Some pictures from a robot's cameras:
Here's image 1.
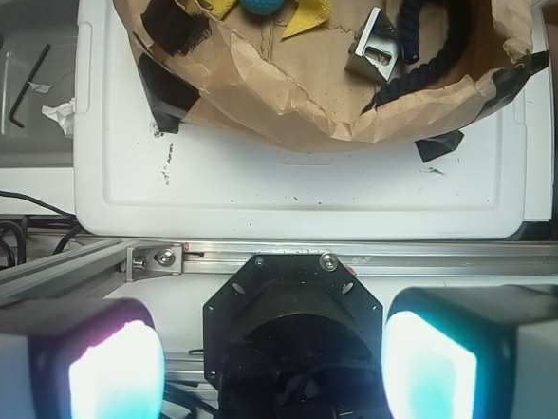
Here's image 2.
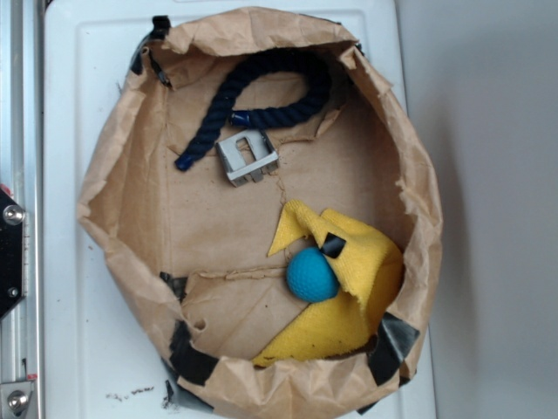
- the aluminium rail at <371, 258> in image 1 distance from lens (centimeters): 29.2
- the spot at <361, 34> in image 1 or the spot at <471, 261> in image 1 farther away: spot at <471, 261> in image 1
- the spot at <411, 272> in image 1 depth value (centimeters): 29.5
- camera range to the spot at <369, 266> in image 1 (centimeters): 29.2
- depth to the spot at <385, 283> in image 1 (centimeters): 29.4
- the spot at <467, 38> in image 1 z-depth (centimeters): 26.6
